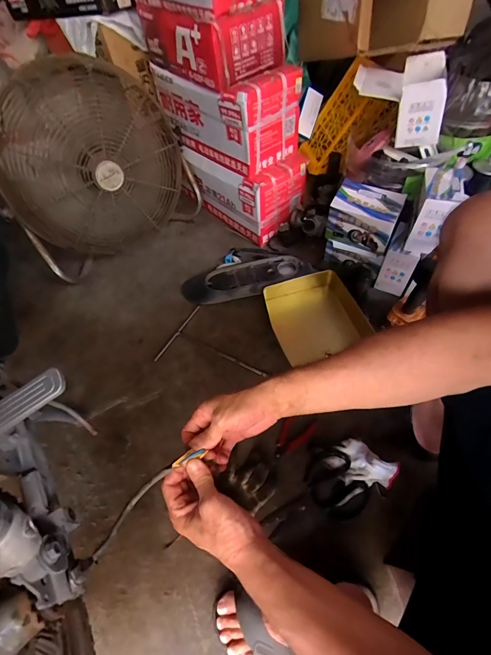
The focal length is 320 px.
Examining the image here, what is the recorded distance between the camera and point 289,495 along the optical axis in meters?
0.619

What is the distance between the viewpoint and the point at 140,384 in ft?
2.547

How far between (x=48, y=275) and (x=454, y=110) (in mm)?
1255

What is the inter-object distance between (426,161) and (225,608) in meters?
0.980

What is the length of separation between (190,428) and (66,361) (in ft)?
1.859

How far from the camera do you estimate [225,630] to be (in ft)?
1.651

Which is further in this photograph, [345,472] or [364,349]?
[345,472]

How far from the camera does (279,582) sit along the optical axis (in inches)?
12.12

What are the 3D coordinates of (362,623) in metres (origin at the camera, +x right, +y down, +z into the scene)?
(0.102, 0.258, 0.281)

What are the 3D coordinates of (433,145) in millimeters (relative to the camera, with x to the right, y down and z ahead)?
(459, -444, 789)

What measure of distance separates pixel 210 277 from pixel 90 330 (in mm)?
357

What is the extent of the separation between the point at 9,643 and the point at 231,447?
0.300m

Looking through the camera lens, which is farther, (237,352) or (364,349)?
(237,352)

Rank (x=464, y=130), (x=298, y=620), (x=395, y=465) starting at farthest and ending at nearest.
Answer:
(x=464, y=130) > (x=395, y=465) > (x=298, y=620)

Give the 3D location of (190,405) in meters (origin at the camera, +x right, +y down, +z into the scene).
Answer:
(-0.125, 0.179, 0.738)

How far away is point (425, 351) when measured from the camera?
34.2 cm

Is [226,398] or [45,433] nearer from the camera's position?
[226,398]

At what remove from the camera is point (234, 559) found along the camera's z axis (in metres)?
0.328

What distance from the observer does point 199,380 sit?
0.767 m

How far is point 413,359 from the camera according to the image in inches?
13.69

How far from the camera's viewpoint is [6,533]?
0.964 ft

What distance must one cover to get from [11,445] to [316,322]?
67.3 centimetres

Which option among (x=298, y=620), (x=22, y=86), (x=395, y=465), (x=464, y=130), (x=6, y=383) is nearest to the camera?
(x=298, y=620)
